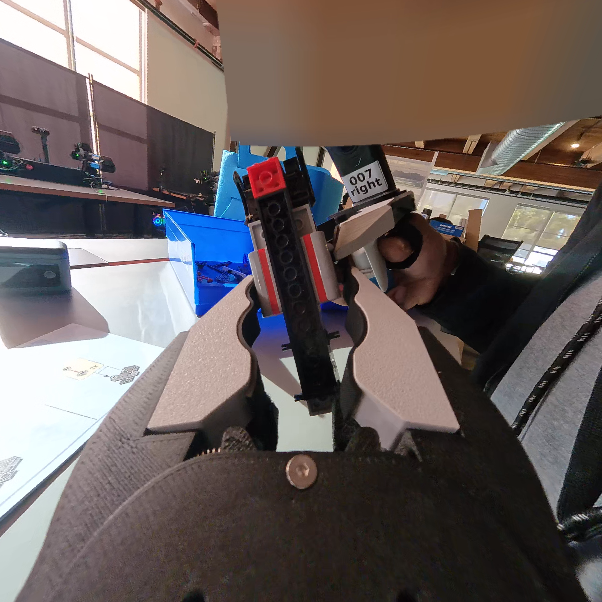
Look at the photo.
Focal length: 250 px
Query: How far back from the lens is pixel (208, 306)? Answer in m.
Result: 0.34
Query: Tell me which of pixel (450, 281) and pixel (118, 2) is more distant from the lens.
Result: pixel (118, 2)
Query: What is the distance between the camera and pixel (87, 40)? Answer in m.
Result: 2.86
